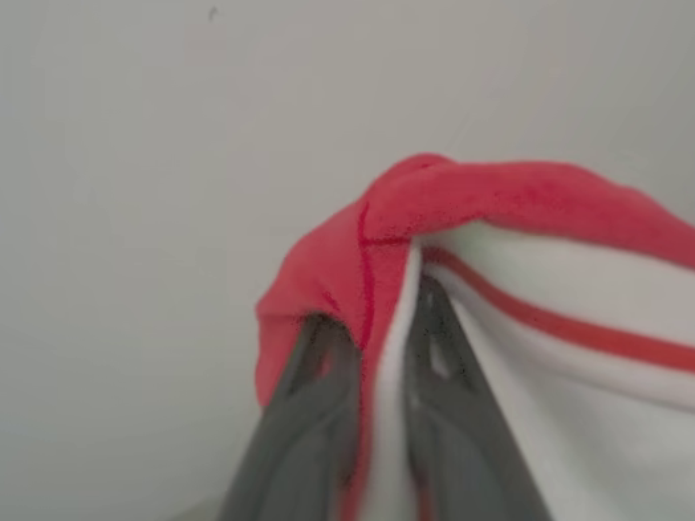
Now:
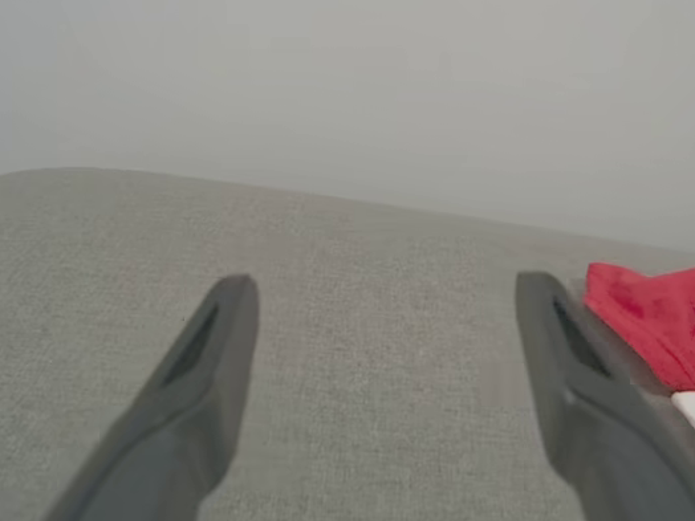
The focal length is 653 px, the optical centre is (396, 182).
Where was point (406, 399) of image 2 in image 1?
out of view
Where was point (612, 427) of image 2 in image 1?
on the gripper
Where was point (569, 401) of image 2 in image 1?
on the gripper
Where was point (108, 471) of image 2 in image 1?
on the gripper
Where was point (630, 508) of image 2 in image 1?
on the gripper
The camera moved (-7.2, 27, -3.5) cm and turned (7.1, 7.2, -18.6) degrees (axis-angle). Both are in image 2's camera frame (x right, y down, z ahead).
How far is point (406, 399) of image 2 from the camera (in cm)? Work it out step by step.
Same point in image 1: out of view, so can't triangulate
Depth ~ 29.7 cm
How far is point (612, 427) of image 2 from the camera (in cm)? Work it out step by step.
Same point in image 1: it moves with the camera, so can't triangulate
Depth ~ 7.1 cm
